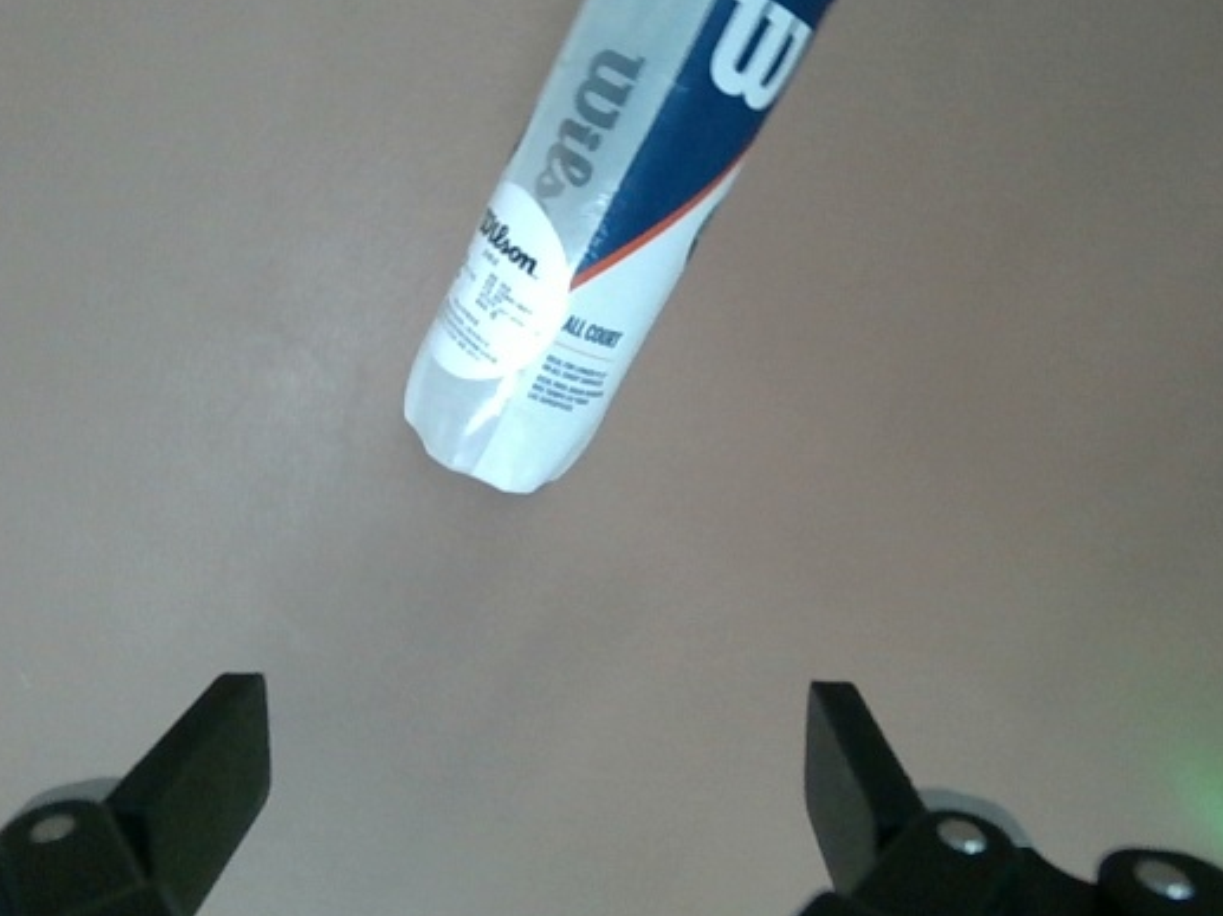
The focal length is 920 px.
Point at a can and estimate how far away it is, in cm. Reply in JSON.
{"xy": [708, 1], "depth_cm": 27.8}
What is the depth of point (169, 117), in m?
0.352
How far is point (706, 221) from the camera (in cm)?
31.9
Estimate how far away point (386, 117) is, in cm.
35.6
